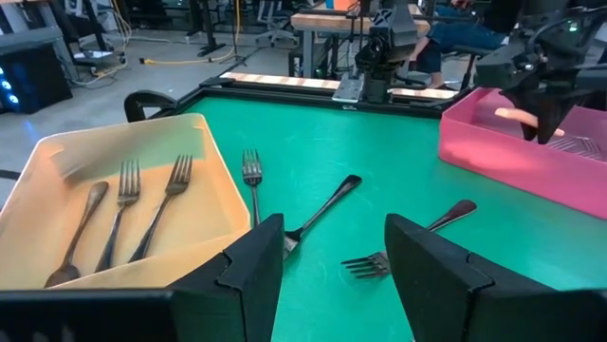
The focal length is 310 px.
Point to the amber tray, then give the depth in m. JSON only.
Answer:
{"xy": [213, 190], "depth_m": 0.378}

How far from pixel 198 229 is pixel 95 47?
457.3 centimetres

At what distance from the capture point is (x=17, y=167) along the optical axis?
1.92 meters

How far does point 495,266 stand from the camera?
6.8 cm

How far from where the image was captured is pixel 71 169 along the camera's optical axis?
14.22 inches

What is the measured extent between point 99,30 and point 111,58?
0.37 metres

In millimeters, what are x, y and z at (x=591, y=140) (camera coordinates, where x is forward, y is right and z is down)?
(460, 431, -51)

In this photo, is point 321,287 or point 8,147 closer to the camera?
point 321,287

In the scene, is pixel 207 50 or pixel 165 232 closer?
pixel 165 232

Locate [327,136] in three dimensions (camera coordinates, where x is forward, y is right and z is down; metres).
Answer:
(0.509, 0.035, -0.062)

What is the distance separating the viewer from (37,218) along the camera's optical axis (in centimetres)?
29.3

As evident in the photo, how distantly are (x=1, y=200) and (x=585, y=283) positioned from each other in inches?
92.23

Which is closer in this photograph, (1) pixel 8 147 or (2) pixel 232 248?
(2) pixel 232 248

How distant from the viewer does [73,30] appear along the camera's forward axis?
341.1 centimetres

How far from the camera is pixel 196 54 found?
4.05 metres

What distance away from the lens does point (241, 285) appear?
0.06 meters

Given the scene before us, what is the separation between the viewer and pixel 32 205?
0.29m

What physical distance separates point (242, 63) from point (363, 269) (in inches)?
146.32
